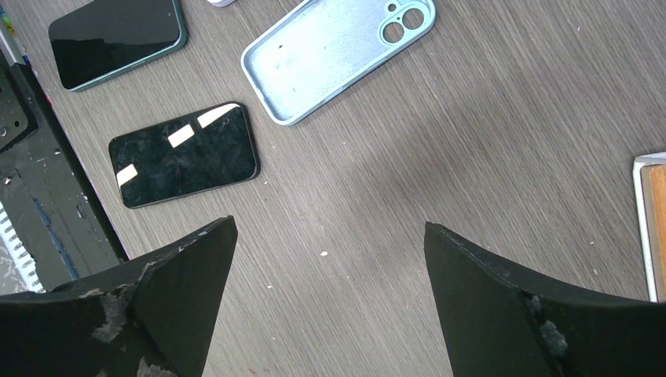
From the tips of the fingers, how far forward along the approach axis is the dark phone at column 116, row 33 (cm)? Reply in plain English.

Measured along the approach axis, the fingertips are short of the dark phone at column 116, row 33 by 23.0 cm.

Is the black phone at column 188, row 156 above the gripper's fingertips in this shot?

Yep.

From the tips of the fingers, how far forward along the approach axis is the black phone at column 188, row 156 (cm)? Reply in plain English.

Measured along the approach axis, the fingertips are short of the black phone at column 188, row 156 by 13.6 cm.

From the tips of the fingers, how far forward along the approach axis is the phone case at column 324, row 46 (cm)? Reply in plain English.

Measured along the approach axis, the fingertips are short of the phone case at column 324, row 46 by 18.3 cm.

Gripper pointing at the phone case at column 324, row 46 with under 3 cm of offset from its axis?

Yep.

